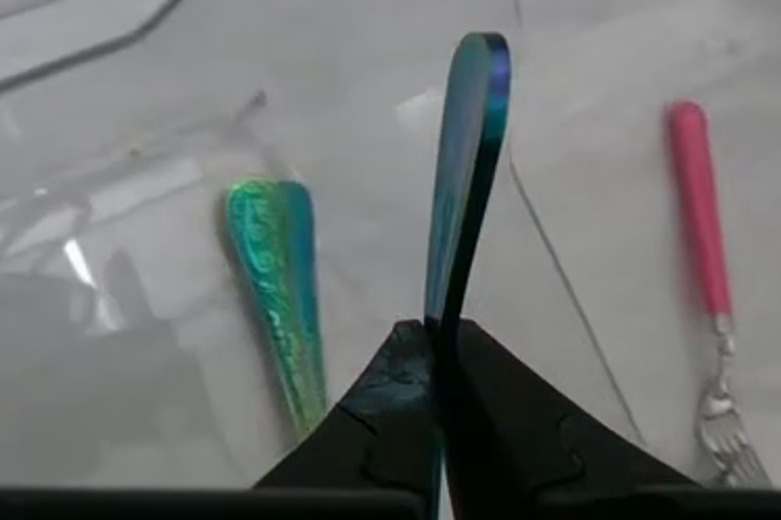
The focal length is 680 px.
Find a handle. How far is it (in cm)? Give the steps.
Position in the image: (690, 145)
Endpoints: (684, 100), (713, 314)
Size in pixels = sqrt((713 - 684)^2 + (314 - 100)^2) = 216 px
Real size ≈ 9.6 cm
Distance = focal length * real size / size in pixels = 680 * 9.6 / 216 = 30.2 cm
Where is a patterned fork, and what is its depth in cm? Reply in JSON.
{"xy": [723, 435], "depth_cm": 29.9}
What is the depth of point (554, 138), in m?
0.27
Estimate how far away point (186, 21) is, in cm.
20.5
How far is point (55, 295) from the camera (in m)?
0.18
